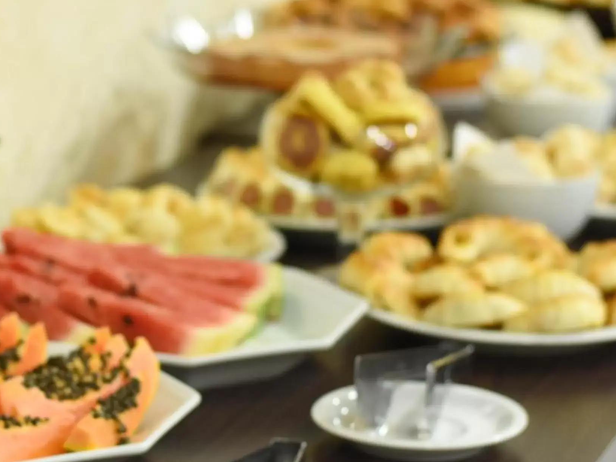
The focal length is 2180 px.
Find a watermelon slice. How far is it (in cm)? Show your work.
Pixel: (154, 322)
Endpoints: (59, 300), (242, 340)
Apparent size = sqrt((242 - 59)**2 + (340 - 300)**2) = 187 px
Physical size ~ 12.9 cm
Depth = focal length * physical size / apparent size = 2180 * 12.9 / 187 = 150.4 cm
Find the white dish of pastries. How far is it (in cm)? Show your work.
Pixel: (158, 222)
Endpoints: (16, 211), (285, 240)
Apparent size = sqrt((285 - 16)**2 + (240 - 211)**2) = 271 px
Physical size ~ 21.6 cm
Depth = focal length * physical size / apparent size = 2180 * 21.6 / 271 = 173.8 cm
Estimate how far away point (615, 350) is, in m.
1.58
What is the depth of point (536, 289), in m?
1.56
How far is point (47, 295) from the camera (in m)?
1.53
